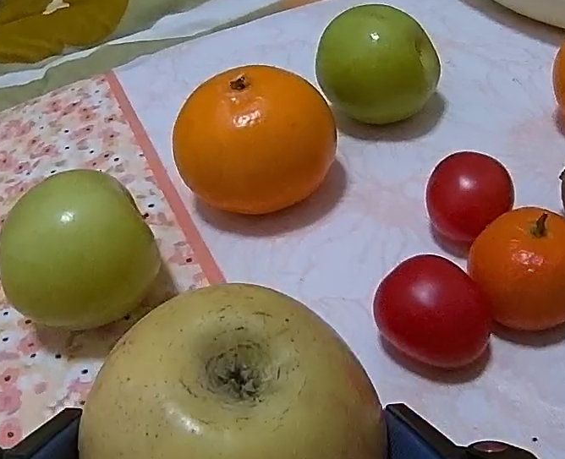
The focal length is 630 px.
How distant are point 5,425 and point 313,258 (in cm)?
12.2

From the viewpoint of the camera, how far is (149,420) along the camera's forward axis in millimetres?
112

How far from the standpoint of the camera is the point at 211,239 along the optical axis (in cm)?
23.9

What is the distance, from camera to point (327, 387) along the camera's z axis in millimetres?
120

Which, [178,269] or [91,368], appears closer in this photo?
[91,368]

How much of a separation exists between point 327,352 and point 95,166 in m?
0.20

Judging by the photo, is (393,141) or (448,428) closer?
(448,428)

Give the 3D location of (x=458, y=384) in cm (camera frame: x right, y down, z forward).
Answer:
(5.3, 4.5, 17.8)

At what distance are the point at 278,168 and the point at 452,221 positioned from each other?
63 mm

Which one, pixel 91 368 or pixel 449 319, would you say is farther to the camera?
pixel 91 368

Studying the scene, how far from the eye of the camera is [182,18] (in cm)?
82.1

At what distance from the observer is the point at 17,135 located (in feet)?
1.06

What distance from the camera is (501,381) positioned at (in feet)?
0.58

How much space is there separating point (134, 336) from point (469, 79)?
0.756 ft

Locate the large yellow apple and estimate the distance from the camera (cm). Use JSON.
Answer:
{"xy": [233, 437], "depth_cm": 10.9}

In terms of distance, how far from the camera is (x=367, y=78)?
251 mm

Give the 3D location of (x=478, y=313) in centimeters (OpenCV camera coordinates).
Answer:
(5.6, 2.3, 17.4)

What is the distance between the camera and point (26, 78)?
79.5 cm
